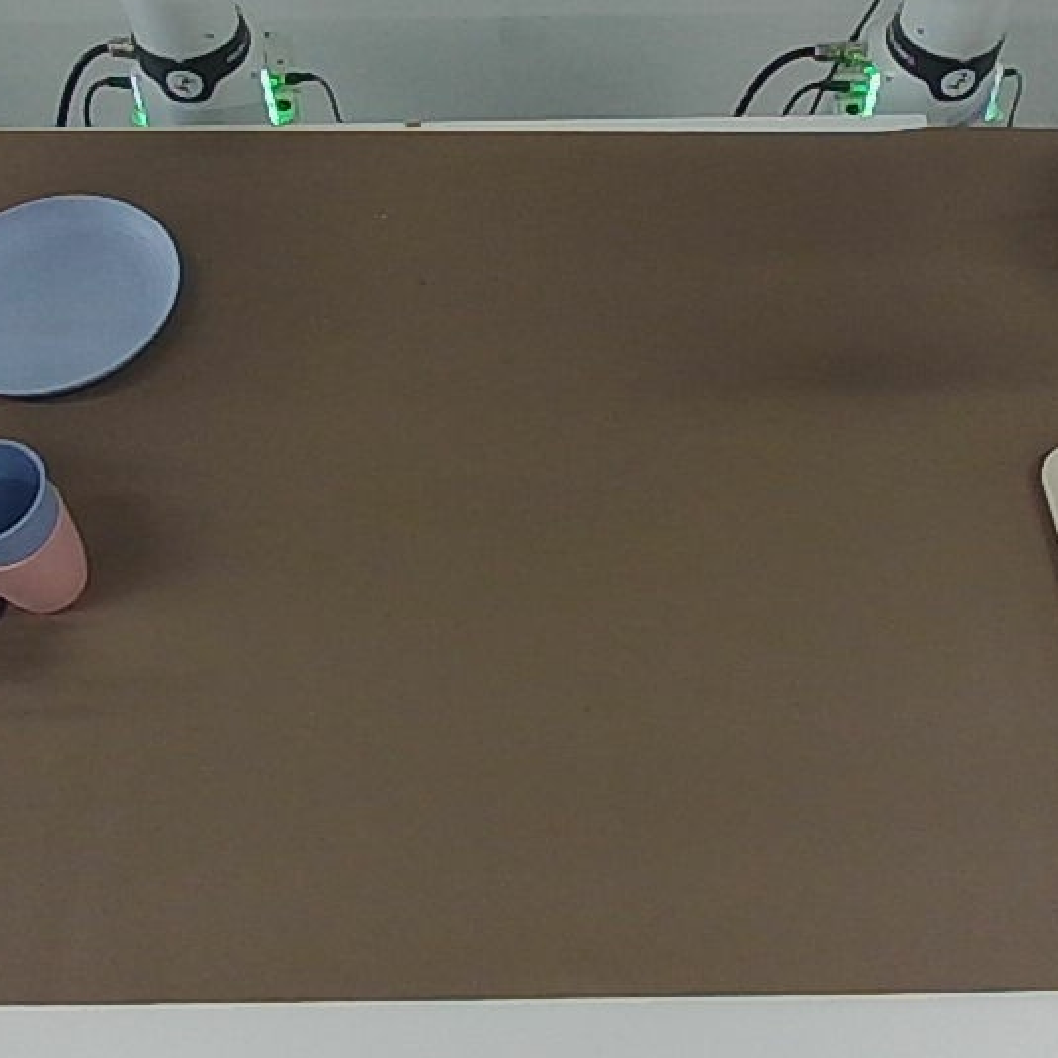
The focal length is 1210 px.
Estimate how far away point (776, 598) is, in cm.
95.3
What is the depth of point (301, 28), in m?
1.90
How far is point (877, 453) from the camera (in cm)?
103.1
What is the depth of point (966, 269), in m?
1.14
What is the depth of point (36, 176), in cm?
120.1
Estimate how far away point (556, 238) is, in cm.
116.7
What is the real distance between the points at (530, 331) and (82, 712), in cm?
47.9
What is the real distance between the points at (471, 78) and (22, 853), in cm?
142.4
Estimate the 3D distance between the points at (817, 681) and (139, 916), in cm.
50.1
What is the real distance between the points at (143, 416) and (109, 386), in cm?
4.0
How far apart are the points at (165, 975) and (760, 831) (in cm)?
40.6
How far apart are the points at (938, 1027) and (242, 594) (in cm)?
57.6
